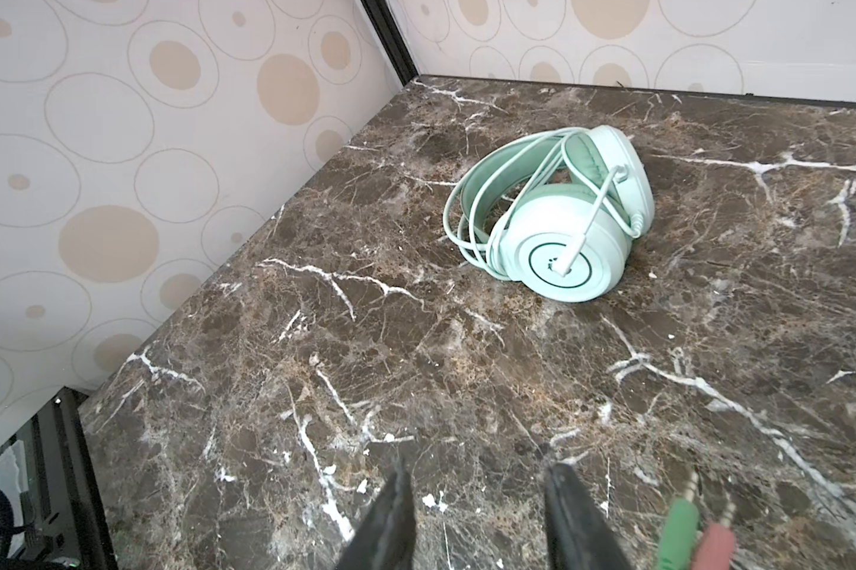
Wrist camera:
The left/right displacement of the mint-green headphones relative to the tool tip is 6.3 cm to the right.
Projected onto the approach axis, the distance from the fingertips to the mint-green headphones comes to 21.5 cm.
